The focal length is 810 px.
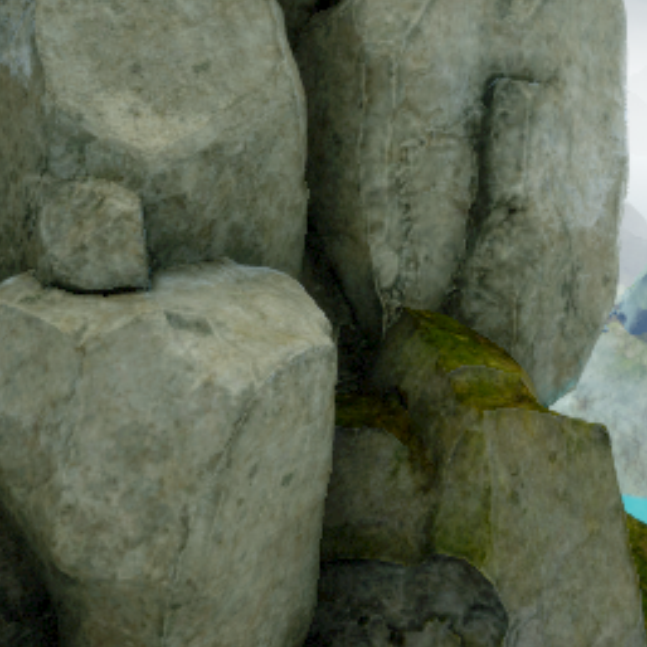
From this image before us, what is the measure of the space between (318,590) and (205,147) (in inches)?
264

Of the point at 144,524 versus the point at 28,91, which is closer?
the point at 144,524

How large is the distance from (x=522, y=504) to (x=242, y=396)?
206 inches

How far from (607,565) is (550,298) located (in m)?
5.09

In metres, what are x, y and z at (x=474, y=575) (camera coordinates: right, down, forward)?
(2.27, 3.48, 12.48)

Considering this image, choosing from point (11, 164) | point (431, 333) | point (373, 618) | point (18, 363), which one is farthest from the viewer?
point (431, 333)

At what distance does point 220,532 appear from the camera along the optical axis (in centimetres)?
1014

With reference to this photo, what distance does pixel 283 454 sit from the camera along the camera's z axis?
10920mm

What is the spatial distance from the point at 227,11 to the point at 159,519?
729 centimetres

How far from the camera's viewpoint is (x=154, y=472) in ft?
33.1

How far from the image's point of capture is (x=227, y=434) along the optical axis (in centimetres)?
995

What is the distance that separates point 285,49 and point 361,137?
2.09 m

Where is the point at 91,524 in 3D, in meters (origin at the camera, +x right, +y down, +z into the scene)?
(-2.43, 2.05, 10.14)

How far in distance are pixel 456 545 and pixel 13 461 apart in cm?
604

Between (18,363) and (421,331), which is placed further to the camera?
(421,331)

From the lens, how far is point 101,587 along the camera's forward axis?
1024 cm

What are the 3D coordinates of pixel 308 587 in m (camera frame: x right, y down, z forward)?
(-0.08, 3.51, 12.55)

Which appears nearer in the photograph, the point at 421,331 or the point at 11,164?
the point at 11,164

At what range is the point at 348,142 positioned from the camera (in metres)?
13.9

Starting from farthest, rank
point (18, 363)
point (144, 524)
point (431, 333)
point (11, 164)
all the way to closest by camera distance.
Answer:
point (431, 333)
point (11, 164)
point (18, 363)
point (144, 524)

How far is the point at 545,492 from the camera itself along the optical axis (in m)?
13.1

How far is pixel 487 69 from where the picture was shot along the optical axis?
1488cm

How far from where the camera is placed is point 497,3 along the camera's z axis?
14764mm
